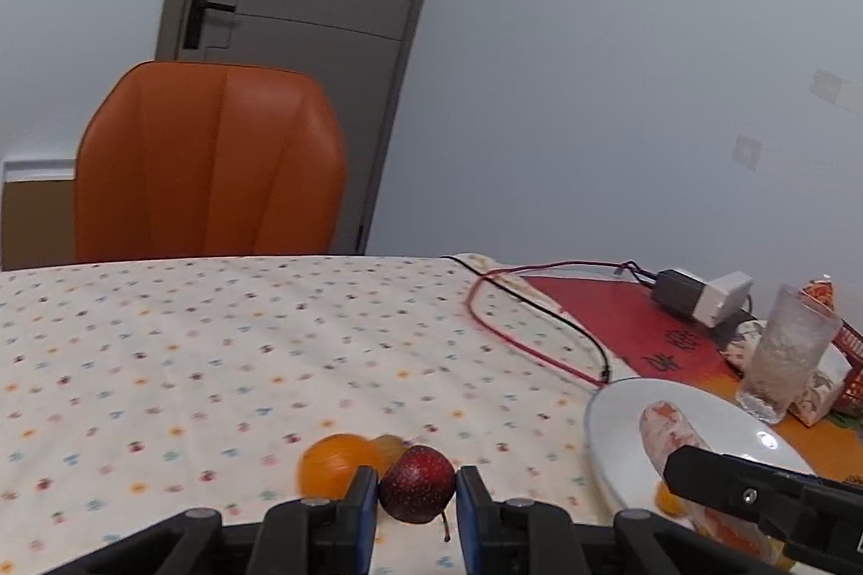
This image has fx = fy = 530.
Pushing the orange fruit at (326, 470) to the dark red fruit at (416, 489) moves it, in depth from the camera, closer
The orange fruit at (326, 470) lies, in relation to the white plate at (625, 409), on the left side of it in the image.
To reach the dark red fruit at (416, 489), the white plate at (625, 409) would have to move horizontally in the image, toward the left.
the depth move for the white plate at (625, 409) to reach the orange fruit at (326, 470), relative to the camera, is closer
